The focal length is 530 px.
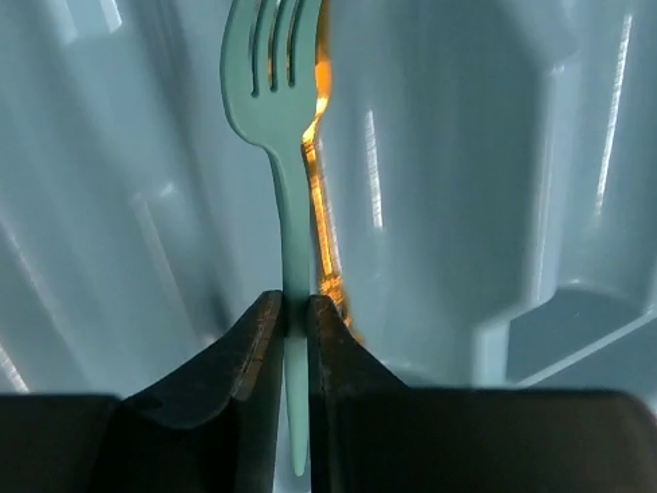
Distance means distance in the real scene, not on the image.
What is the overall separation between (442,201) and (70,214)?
13.8cm

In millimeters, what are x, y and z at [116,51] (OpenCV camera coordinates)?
(-65, -60, 159)

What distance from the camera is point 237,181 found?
0.200 meters

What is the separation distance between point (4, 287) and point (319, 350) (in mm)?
135

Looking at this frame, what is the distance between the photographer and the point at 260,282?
0.743 ft

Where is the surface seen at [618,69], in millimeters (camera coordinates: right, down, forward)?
(134, -82, 243)

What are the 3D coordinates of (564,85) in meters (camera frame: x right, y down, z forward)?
(0.070, -0.048, 0.156)

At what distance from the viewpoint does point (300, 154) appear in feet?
0.445

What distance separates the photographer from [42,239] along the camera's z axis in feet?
0.568

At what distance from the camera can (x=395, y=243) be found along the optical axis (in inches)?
9.38

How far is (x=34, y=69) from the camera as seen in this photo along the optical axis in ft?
0.486

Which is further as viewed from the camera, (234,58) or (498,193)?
(498,193)

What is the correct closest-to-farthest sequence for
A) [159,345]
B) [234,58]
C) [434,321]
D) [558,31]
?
1. [234,58]
2. [558,31]
3. [159,345]
4. [434,321]

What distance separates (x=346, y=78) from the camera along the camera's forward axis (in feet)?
0.643

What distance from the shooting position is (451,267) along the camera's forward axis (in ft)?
0.743

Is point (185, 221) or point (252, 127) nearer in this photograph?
point (252, 127)

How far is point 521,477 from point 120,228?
0.577 feet

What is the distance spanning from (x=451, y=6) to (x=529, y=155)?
54mm

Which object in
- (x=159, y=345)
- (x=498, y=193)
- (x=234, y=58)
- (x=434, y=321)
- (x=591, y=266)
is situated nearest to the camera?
(x=234, y=58)

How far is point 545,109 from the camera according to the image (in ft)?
0.521

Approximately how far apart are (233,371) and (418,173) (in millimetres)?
145

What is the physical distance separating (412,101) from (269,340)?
122 mm

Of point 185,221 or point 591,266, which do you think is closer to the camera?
point 185,221
